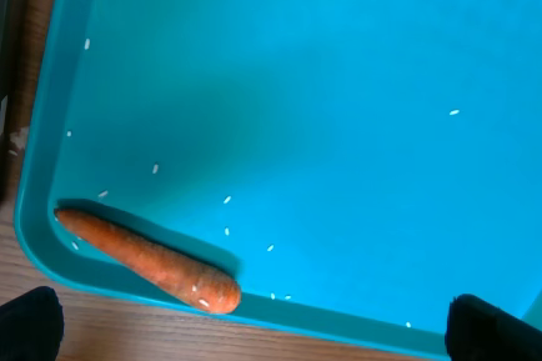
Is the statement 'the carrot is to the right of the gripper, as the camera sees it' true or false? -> false
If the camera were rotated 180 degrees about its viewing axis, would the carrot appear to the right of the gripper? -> yes
